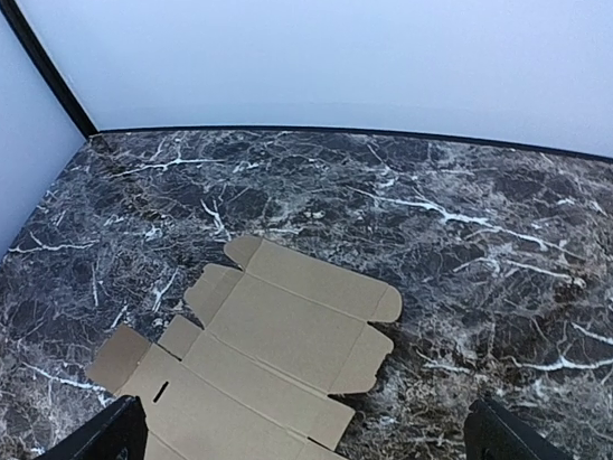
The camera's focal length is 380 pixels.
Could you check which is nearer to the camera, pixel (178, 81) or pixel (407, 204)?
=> pixel (407, 204)
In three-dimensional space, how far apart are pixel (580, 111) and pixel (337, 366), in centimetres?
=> around 49.0cm
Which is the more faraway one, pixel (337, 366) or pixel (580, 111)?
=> pixel (580, 111)
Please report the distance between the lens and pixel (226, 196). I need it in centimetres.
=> around 57.8cm
